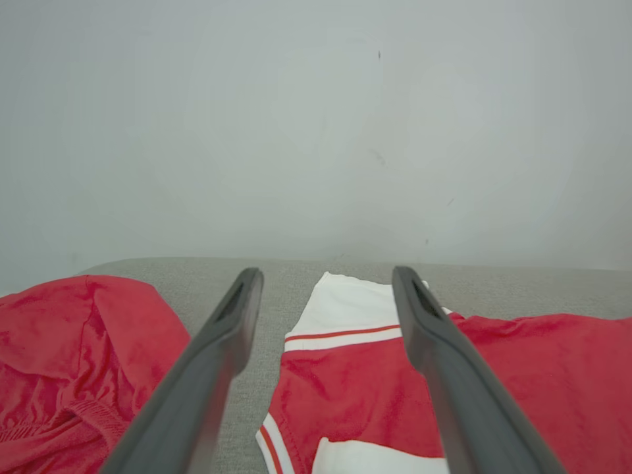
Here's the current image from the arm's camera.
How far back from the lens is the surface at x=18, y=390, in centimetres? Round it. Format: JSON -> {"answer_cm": 23}
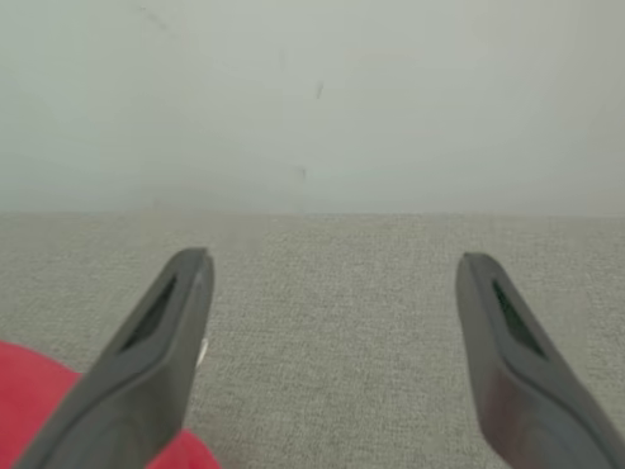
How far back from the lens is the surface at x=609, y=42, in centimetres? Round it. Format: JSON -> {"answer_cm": 54}
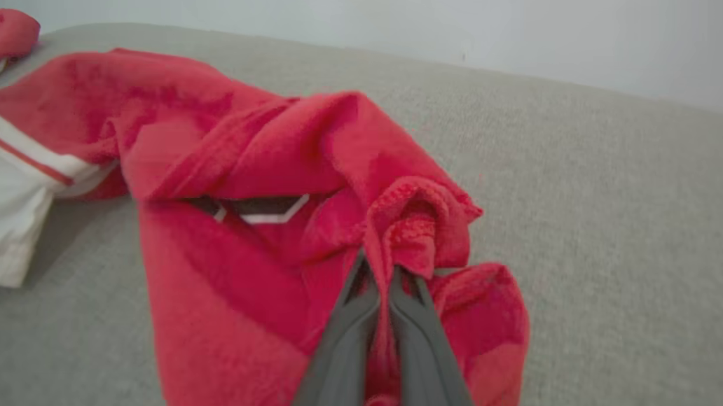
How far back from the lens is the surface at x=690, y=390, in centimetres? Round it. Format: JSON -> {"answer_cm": 10}
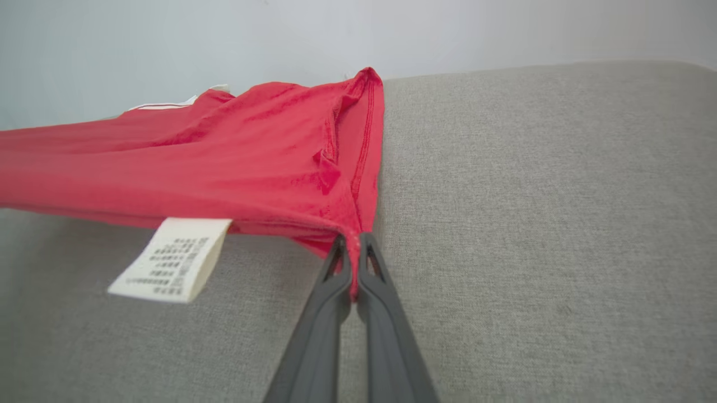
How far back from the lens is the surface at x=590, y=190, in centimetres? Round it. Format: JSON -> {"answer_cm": 18}
